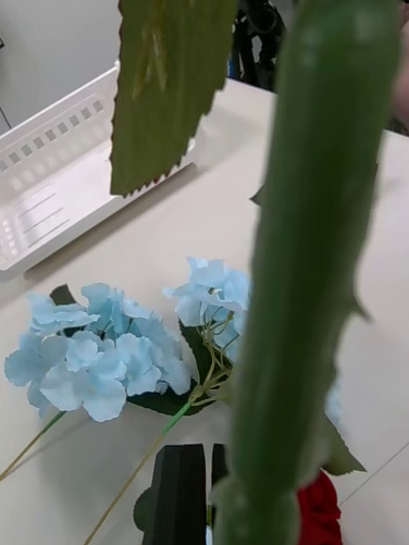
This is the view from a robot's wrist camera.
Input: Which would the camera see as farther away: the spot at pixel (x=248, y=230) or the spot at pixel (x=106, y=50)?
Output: The spot at pixel (x=106, y=50).
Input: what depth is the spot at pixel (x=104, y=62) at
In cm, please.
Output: About 212.4 cm.
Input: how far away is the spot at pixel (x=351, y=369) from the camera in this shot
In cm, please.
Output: About 35.8 cm.
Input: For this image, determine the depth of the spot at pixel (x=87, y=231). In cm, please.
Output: About 60.1 cm.
